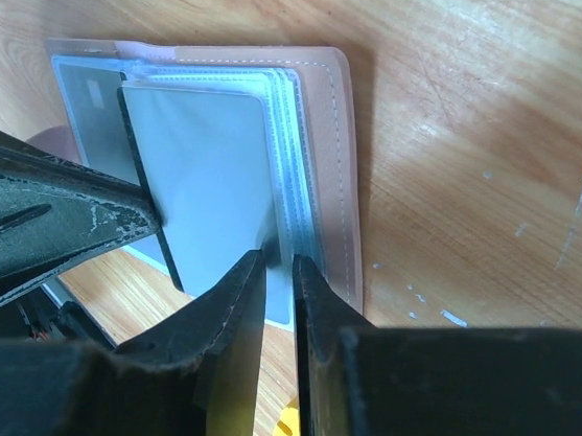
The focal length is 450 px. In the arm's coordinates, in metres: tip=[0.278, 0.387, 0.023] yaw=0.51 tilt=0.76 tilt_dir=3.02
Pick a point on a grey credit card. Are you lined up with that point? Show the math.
Grey credit card: pixel (203, 188)
Going straight down, the gripper lands at: (278, 261)
Gap right in the picture ≈ -0.027 m
Gap up in the picture ≈ 0.021 m
Picture right, in the arm's axes = (cos(yaw), sin(yaw)) = (cos(0.51), sin(0.51)) = (0.873, 0.488)
Picture up, in the arm's axes = (-sin(yaw), cos(yaw)) = (-0.488, 0.873)
Move = gap right × picture right + gap up × picture up = -0.027 × (0.873, 0.488) + 0.021 × (-0.488, 0.873) = (-0.034, 0.005) m
Target = tip + move = (0.278, 0.387) + (-0.034, 0.005) = (0.244, 0.392) m
Distance to move = √((-0.034)² + 0.005²) = 0.034 m
Lined up (within 0.02 m)? 0.034 ≥ 0.02, so no
